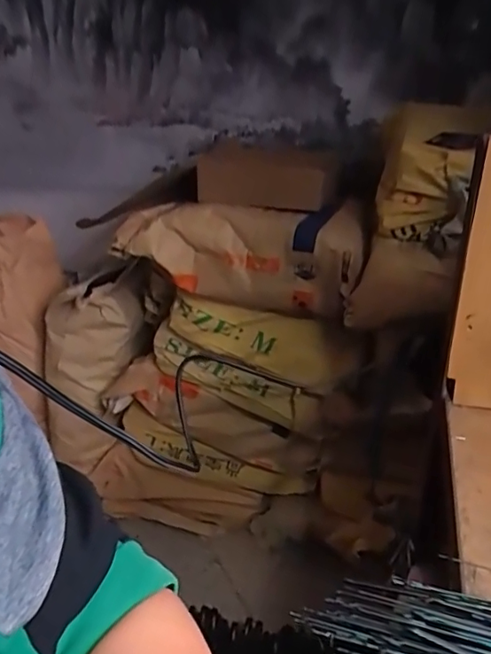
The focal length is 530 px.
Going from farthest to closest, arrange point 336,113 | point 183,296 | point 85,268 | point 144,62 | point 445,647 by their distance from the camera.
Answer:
point 85,268
point 144,62
point 336,113
point 183,296
point 445,647

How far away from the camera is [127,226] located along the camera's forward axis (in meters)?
1.140

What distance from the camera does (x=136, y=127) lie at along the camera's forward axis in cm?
162.5

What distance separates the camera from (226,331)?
1193 millimetres

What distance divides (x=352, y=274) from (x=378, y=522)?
0.613 m

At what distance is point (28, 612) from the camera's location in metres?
0.220

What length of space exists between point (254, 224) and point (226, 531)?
2.817 feet

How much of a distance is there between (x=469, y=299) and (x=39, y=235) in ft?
4.660

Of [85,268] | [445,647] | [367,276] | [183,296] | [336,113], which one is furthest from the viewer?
[85,268]

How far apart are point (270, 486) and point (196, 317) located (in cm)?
51.2

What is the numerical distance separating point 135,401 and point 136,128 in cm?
84.1

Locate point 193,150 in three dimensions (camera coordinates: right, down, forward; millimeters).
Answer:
(-154, -525, 1563)

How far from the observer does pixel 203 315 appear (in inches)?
46.70

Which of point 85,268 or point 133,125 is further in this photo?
point 85,268

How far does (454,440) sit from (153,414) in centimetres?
96.1

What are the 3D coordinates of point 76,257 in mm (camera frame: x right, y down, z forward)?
(-587, -242, 1830)

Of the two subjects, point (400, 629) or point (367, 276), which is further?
point (367, 276)

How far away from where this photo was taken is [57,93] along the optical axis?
166.8 centimetres

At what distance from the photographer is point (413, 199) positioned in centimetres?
100.5

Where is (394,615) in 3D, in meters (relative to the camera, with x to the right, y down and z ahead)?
(0.095, 0.183, 0.335)

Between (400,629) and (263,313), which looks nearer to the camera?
(400,629)

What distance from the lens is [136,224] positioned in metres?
1.140

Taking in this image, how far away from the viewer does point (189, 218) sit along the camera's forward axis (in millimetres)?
1126
